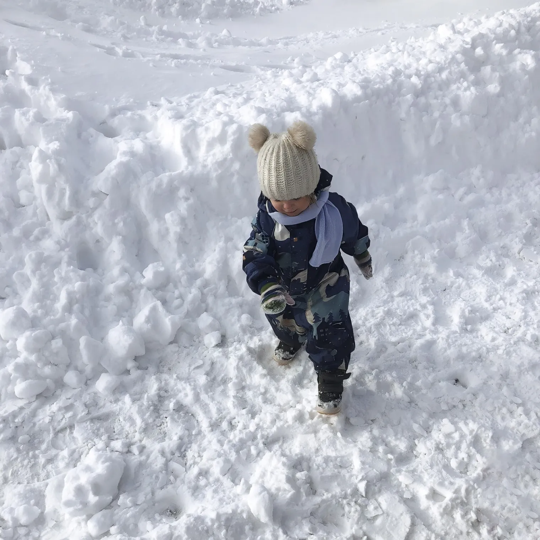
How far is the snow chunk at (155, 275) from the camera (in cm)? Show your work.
Endpoints: (155, 262), (155, 289)
Physical size: about 17.8 cm
Size in pixels = 289 - 262 = 27 px
Focal length: about 450 px
Distance = focal length * physical size / size in pixels = 450 * 17.8 / 27 = 296.7 cm
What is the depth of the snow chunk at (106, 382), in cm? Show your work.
Endpoints: (114, 375), (102, 394)
Physical size: about 13.1 cm
Size in pixels = sqrt((114 - 102)^2 + (394 - 375)^2) = 22 px
Distance = focal length * physical size / size in pixels = 450 * 13.1 / 22 = 268.0 cm
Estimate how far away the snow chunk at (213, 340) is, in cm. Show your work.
Endpoints: (203, 339), (221, 339)
Physical size: about 11.8 cm
Size in pixels = 221 - 203 = 18 px
Distance = focal length * physical size / size in pixels = 450 * 11.8 / 18 = 295.0 cm
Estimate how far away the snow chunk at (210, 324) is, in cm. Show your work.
Endpoints: (204, 312), (218, 331)
Physical size: about 15.3 cm
Size in pixels = sqrt((218 - 204)^2 + (331 - 312)^2) = 24 px
Distance = focal length * physical size / size in pixels = 450 * 15.3 / 24 = 286.9 cm
